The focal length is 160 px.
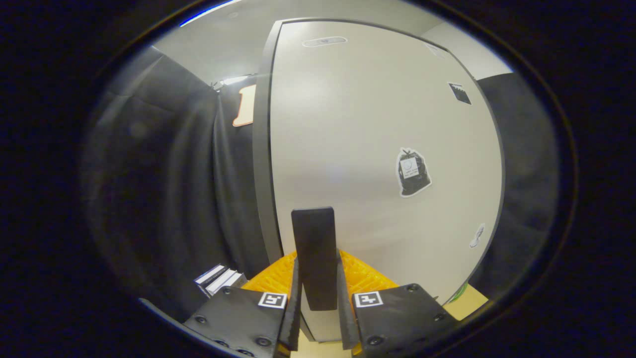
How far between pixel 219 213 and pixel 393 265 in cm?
74.9

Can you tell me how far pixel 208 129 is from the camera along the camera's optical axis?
617mm

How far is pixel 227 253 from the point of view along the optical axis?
62.6 cm

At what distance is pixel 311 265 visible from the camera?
10.6 centimetres

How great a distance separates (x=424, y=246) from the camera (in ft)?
0.460

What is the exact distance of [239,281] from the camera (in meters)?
0.366

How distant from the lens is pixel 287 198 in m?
0.131

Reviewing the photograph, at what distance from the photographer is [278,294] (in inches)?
2.45

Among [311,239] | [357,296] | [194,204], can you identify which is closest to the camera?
[357,296]

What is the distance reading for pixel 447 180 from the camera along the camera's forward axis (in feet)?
0.435

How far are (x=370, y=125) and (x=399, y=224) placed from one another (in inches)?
4.17

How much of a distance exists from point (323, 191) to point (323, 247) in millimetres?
51

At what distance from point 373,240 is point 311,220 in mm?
71

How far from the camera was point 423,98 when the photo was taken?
12.1 centimetres

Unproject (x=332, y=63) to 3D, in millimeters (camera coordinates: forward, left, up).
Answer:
(119, -10, 140)

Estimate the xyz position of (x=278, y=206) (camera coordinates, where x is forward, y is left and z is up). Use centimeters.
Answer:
(13.1, 3.6, -2.0)

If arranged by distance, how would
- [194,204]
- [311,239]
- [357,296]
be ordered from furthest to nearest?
1. [194,204]
2. [311,239]
3. [357,296]

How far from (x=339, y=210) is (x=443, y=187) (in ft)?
0.371

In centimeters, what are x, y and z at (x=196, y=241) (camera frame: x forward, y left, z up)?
(50.3, 54.5, -27.6)

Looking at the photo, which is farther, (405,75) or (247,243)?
(247,243)

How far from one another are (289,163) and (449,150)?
0.160m

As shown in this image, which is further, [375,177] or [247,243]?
[247,243]

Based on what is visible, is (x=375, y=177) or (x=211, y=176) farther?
(x=211, y=176)
